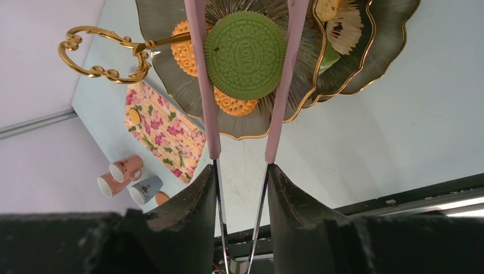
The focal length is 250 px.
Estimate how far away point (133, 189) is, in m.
0.766
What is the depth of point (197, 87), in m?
0.228
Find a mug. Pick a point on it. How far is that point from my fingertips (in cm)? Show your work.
Where the fingertips would meet: pixel (242, 167), depth ≈ 14.9 cm
Mug: pixel (125, 168), depth ≈ 77.8 cm
Ahead = object depth − fingertip depth = 77.8 − 14.9 = 62.9 cm
Right of the fingertips ≈ -37.7 cm
Down from the fingertips ≈ 8.0 cm
Straight-line distance = √(ahead² + right² + down²) = √(62.9² + (-37.7)² + 8.0²) = 73.8 cm
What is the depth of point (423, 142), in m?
0.360
